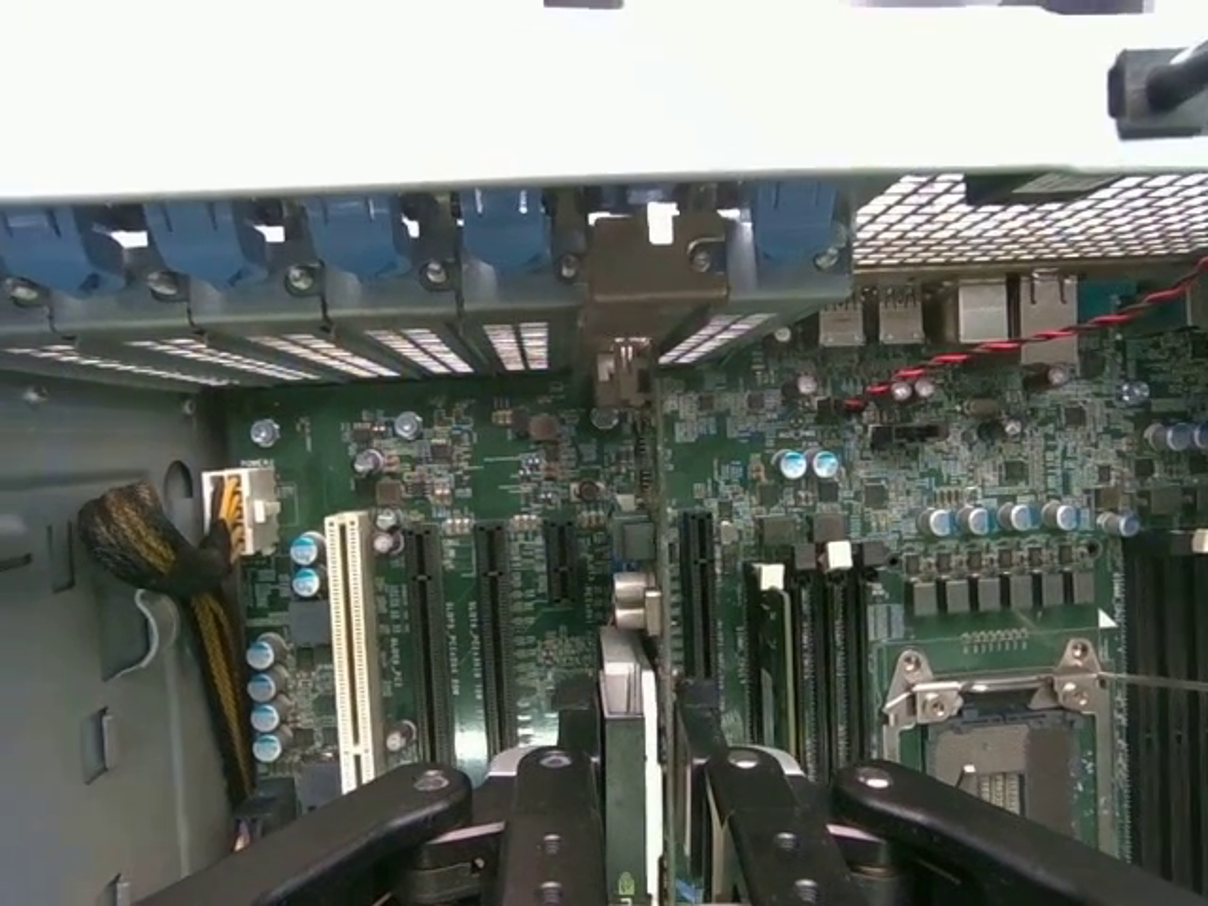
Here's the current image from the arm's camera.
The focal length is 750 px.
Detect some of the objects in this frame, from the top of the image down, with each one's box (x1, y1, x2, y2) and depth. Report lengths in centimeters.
1. green motherboard: [225, 328, 1208, 857]; 23.0 cm
2. black yellow cable bundle: [79, 478, 255, 808]; 14.9 cm

